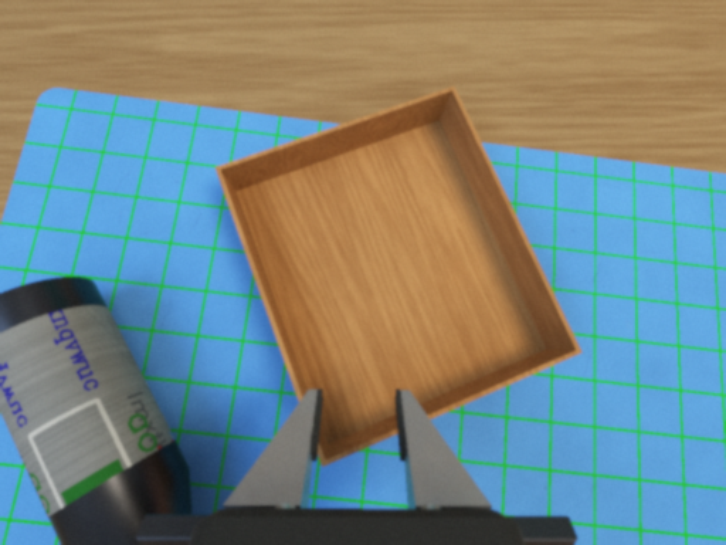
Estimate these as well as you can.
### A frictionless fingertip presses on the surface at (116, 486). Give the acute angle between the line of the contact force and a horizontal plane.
about 62°

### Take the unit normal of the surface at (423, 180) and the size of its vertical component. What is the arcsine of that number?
about 90°

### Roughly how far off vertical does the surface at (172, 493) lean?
about 21°

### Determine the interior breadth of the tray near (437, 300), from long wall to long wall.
about 12.3 cm

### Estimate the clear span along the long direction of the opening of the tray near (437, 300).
about 14.1 cm

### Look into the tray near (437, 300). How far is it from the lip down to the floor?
about 2.7 cm

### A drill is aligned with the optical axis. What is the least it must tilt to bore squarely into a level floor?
about 11°

